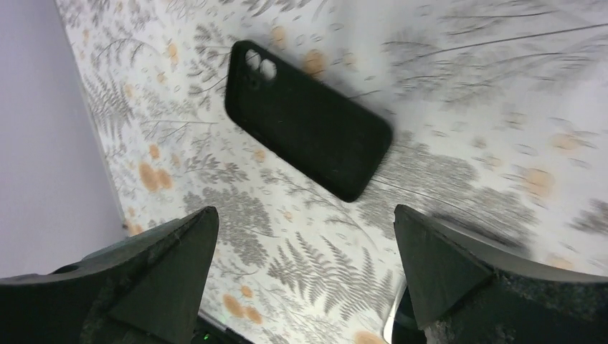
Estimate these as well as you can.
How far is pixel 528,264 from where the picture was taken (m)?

Roughly 0.079 meters.

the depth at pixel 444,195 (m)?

The depth is 0.214 meters.

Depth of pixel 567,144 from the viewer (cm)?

16.6 centimeters.

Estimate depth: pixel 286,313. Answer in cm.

I'd estimate 37.2 centimeters.

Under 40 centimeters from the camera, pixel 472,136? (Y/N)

Y

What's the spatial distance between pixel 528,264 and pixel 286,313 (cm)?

About 33.6 centimeters, straight-line.

